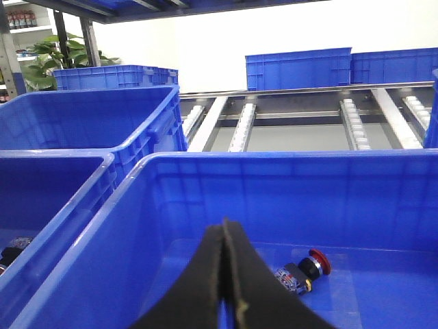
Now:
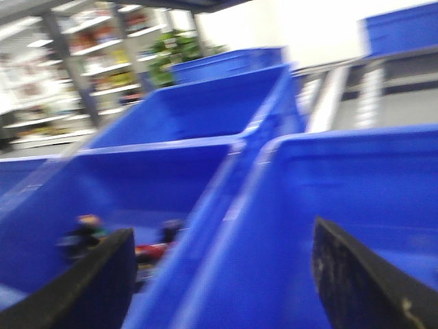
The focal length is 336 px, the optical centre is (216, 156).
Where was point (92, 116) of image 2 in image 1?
out of view
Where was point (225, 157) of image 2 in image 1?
[93, 171]
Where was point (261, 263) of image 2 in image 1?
[116, 281]
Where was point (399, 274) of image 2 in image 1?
on the gripper
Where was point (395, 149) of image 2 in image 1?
[250, 171]
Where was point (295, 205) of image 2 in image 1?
[162, 222]
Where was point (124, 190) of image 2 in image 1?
out of view
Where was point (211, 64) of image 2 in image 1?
[99, 74]
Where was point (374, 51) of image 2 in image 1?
[250, 86]
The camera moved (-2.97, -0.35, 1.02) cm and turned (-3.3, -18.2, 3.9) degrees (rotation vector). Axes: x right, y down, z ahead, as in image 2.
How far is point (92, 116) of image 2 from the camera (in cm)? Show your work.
Match in image 1: out of view, so can't triangulate
Depth ≈ 137.5 cm
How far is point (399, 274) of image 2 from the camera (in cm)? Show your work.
Match in image 1: it moves with the camera, so can't triangulate
Depth ≈ 8.0 cm
